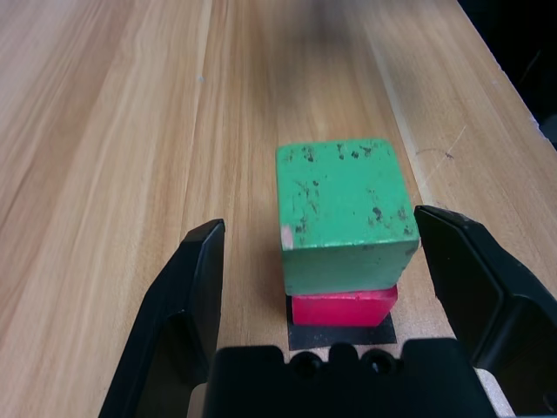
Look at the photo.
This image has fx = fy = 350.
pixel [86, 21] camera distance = 32.5cm
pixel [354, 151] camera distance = 11.6cm
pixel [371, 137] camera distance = 22.5cm
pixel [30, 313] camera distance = 17.1cm
